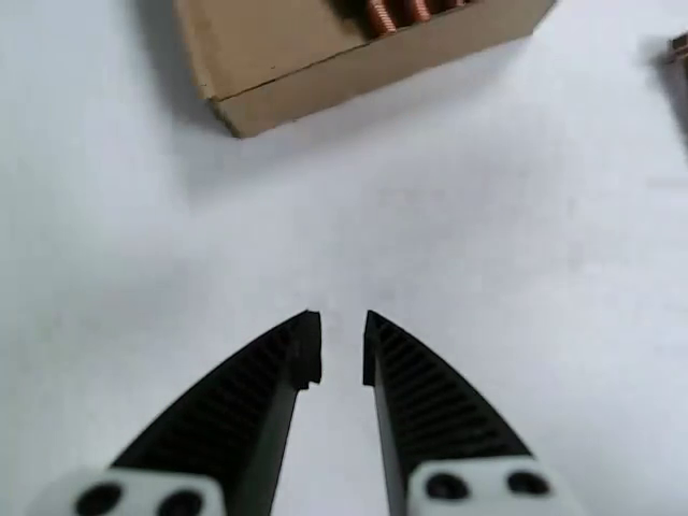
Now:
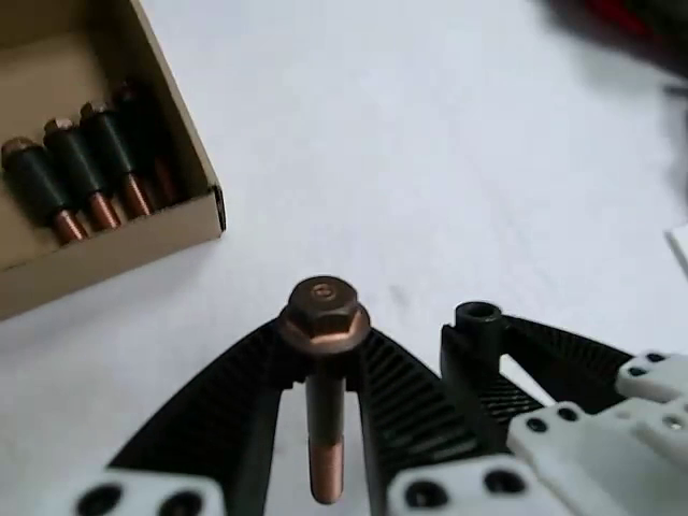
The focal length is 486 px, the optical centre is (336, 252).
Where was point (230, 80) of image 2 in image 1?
out of view
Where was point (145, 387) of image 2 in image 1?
[445, 193]
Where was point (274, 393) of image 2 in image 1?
on the gripper
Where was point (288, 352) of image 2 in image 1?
on the gripper
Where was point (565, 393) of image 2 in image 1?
out of view
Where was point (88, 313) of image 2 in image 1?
[391, 114]
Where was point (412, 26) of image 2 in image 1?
out of view
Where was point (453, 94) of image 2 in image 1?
out of view
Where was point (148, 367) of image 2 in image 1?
[448, 174]
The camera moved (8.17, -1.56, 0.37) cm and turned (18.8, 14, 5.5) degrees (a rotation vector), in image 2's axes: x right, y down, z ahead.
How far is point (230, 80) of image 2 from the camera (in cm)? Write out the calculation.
Same point in image 1: out of view, so can't triangulate
Depth by eye: about 28.0 cm
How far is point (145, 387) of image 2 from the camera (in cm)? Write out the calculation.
Same point in image 1: (445, 193)
Lens distortion: small
With the camera's turn undone = (445, 193) rotated by (-18.8, -14, -5.5) degrees = (326, 350)
Parallax in x = 326 - 145 = 181 px
Pixels from centre = 326 - 336 = -10 px
Depth = (focal length * move right - pixels from centre * move ahead) / parallax = (486 * 8.17 - (-10) * 0.37) / 181 = (3970.62 - (-3.7)) / 181 = 3974.32 / 181 = 22.0 cm
